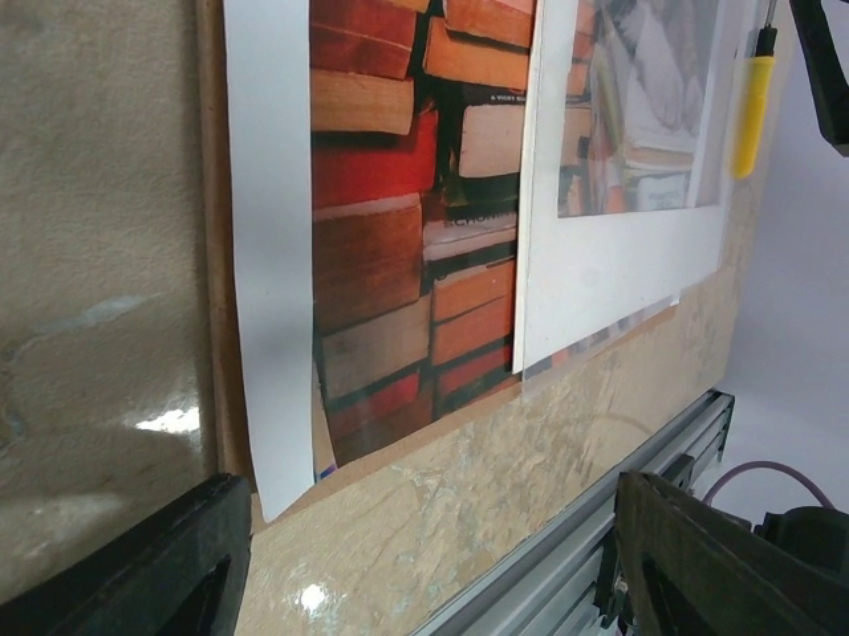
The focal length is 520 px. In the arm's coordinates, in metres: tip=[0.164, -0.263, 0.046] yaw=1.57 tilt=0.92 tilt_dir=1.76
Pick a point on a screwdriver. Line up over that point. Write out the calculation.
Screwdriver: at (752, 111)
Where the gripper would land: (317, 447)
Gap right in the image ≈ 0.391 m
Gap up in the image ≈ 0.090 m
Image right, in the arm's axes = (cos(yaw), sin(yaw)) = (cos(1.57), sin(1.57)) = (0.001, 1.000)
Image up, in the arm's axes = (-sin(yaw), cos(yaw)) = (-1.000, 0.001)
Move = gap right · image right + gap up · image up = 0.391 · (0.001, 1.000) + 0.090 · (-1.000, 0.001) = (-0.090, 0.391) m
Target = tip + move = (0.164, -0.263) + (-0.090, 0.391) = (0.074, 0.128) m
Length of the move = √((-0.090)² + 0.391²) = 0.401 m
Lined up to begin with (within 0.02 m)? 0.401 ≥ 0.02, so no
